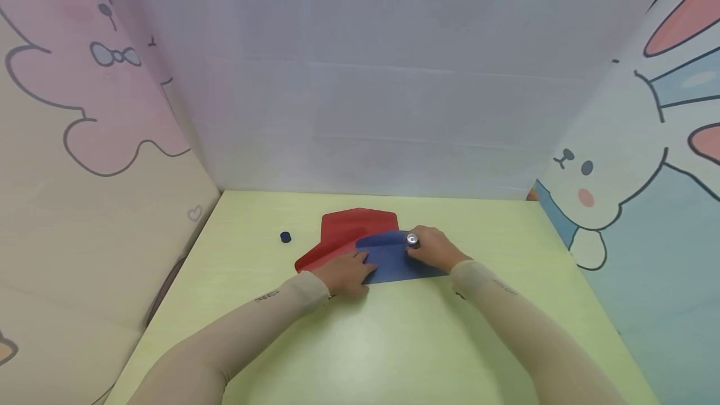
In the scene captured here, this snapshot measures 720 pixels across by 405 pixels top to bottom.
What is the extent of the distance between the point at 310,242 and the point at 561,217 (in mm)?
677

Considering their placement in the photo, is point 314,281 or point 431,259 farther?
point 431,259

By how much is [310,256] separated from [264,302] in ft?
0.813

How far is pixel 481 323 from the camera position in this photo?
580mm

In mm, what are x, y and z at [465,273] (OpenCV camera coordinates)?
(201, 152, 518)

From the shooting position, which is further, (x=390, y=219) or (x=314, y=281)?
(x=390, y=219)

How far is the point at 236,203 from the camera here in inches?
31.44

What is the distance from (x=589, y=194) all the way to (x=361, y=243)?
562mm

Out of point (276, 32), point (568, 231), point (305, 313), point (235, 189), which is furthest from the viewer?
point (235, 189)

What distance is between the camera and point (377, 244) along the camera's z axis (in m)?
0.713

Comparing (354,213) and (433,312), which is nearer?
(433,312)

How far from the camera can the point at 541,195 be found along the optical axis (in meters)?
0.801

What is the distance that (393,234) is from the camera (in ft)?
2.422

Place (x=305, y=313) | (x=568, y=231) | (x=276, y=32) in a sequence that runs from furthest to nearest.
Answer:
(x=568, y=231)
(x=276, y=32)
(x=305, y=313)

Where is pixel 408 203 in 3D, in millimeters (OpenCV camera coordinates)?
(146, 4, 836)

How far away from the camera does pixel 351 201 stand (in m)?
0.809

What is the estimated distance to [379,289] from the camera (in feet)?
2.045

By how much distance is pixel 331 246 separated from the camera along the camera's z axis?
0.701 meters

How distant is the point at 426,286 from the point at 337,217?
0.309 m

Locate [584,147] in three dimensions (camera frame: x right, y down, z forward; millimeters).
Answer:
(572, -155, 690)

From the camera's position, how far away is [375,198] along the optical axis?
0.826m

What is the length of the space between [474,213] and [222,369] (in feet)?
2.449

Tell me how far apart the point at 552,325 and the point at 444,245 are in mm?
231
